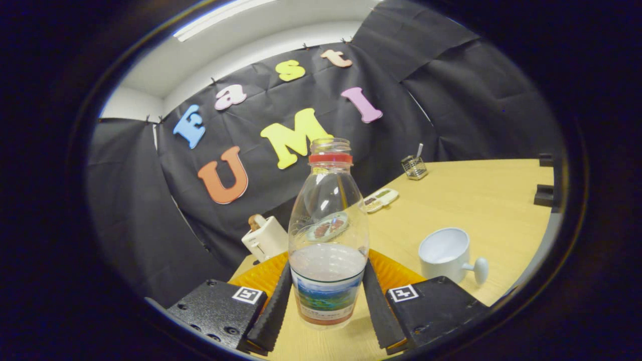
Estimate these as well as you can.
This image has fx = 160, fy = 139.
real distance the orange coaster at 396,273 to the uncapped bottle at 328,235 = 61 millimeters
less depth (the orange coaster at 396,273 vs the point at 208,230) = The orange coaster at 396,273
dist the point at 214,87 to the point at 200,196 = 928 millimeters
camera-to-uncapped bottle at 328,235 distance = 98 millimeters
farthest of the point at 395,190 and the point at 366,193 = The point at 366,193
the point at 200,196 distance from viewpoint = 764 millimeters
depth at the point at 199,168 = 776 millimeters
